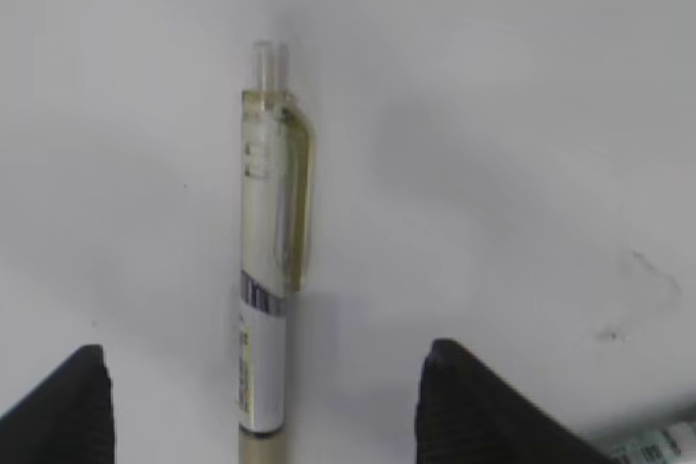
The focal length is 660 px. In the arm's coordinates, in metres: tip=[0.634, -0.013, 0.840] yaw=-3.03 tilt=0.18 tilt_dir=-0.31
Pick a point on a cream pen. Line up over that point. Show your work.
Cream pen: at (269, 328)
Going straight down, the gripper lands at: (284, 271)
Error right in the picture ≈ -0.004 m
Error up in the picture ≈ -0.015 m
Picture right, in the arm's axes = (cos(yaw), sin(yaw)) = (cos(-3.03), sin(-3.03)) = (-0.994, -0.111)
Picture up, in the arm's axes = (-sin(yaw), cos(yaw)) = (0.111, -0.994)
Move = error right · picture right + error up · picture up = -0.004 · (-0.994, -0.111) + (-0.015) · (0.111, -0.994) = (0.002, 0.015) m
Target = tip + move = (0.634, -0.013) + (0.002, 0.015) = (0.636, 0.002) m
Distance to move = √(0.002² + 0.015²) = 0.015 m
Lined up before the move (within 0.02 m)? 0.015 < 0.02, so yes
